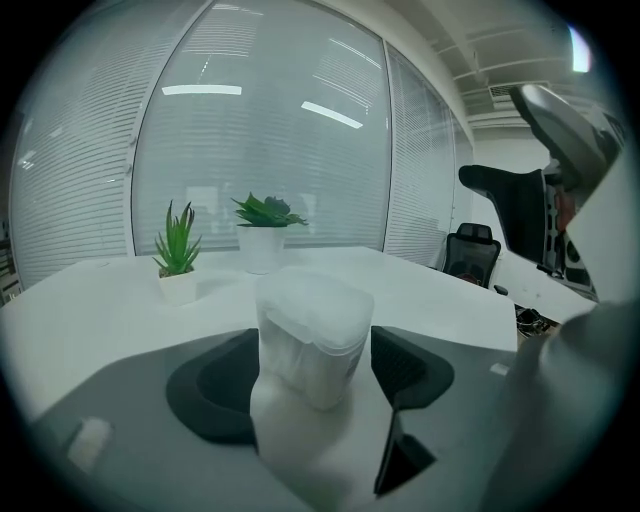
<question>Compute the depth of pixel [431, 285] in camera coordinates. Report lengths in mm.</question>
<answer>286 mm</answer>
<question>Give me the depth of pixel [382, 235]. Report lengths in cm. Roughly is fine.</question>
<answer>75 cm</answer>
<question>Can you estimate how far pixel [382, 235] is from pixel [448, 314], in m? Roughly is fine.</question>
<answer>0.63 m</answer>
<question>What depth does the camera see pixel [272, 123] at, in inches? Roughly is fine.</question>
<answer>16 in</answer>
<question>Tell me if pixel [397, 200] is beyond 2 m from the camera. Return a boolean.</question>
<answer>False</answer>
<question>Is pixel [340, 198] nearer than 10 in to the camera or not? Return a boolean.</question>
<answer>False</answer>
